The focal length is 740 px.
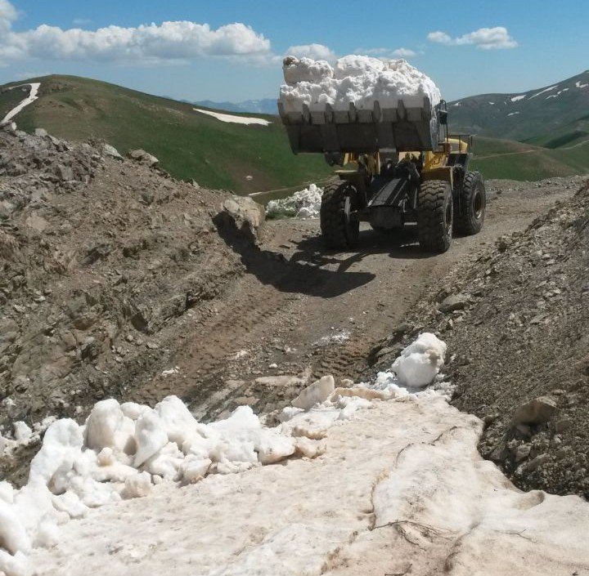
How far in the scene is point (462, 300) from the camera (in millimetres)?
11414

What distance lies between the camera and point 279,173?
172 feet

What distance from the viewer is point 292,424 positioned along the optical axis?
8.19m

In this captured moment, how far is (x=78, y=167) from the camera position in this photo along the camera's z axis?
45.1 ft

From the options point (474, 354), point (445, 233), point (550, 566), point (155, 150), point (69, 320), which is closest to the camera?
point (550, 566)

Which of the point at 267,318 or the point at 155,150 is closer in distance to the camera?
the point at 267,318

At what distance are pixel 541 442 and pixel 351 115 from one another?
355 inches

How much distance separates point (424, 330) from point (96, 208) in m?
6.16

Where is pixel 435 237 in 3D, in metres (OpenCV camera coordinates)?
(2.96, -1.07, 15.50)

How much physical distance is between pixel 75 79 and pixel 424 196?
202 ft

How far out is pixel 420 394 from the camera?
895 cm

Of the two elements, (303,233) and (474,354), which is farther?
(303,233)

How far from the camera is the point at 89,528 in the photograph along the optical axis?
19.7 feet

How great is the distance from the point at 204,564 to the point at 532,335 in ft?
17.9

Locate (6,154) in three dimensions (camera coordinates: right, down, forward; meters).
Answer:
(-5.29, -2.45, 13.59)

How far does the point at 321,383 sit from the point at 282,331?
3916 mm

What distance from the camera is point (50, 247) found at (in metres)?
11.7

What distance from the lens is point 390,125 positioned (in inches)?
564

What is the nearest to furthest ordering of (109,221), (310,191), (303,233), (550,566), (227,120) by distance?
(550,566) → (109,221) → (303,233) → (310,191) → (227,120)

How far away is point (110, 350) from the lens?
1156 cm

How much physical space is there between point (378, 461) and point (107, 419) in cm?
263

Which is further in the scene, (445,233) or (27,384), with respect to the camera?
(445,233)

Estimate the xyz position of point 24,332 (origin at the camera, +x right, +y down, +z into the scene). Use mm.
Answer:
(-3850, 641, 10508)
